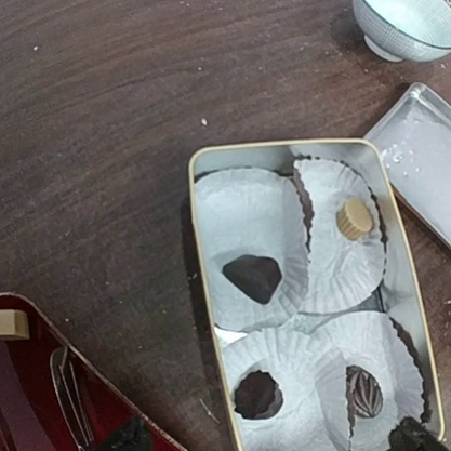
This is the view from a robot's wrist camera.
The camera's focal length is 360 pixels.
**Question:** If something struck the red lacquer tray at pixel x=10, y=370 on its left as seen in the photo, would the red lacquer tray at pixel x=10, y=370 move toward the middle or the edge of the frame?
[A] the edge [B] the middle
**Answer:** B

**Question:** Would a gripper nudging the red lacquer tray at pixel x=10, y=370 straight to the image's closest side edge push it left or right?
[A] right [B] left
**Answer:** B

